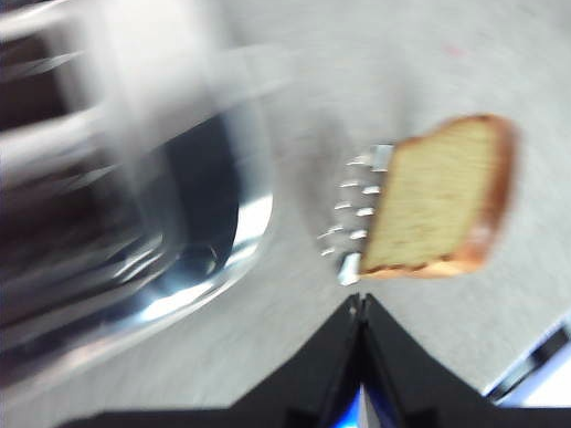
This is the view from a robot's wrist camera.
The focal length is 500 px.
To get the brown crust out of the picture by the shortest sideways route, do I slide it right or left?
Right.
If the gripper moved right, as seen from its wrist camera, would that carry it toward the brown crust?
Yes.
